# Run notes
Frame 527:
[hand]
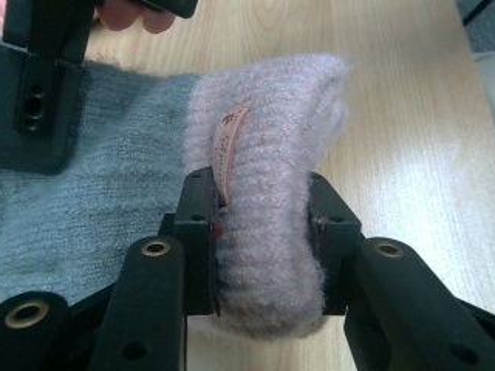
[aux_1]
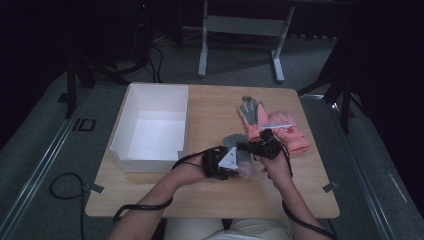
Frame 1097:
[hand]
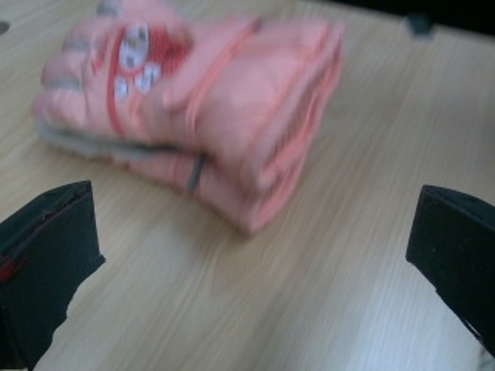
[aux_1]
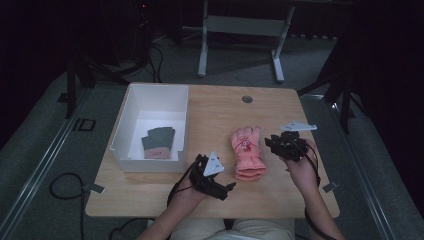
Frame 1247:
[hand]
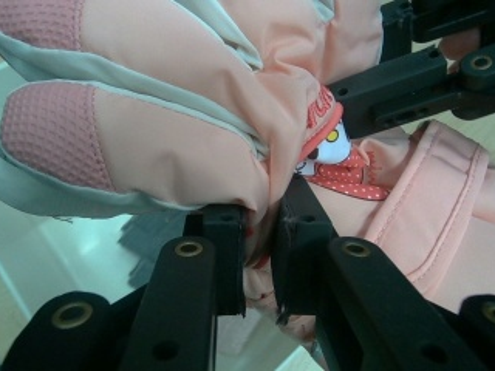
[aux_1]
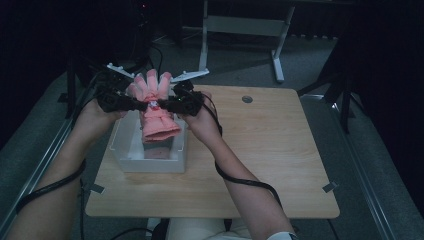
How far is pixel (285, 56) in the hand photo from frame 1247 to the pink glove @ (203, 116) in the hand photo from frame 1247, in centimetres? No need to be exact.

3 centimeters.

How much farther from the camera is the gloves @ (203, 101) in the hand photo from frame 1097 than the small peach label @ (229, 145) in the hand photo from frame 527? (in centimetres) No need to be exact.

8 centimeters.

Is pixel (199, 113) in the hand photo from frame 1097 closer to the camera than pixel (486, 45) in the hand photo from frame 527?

Yep.

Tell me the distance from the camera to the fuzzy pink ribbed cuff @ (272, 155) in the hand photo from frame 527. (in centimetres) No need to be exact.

9 centimeters.

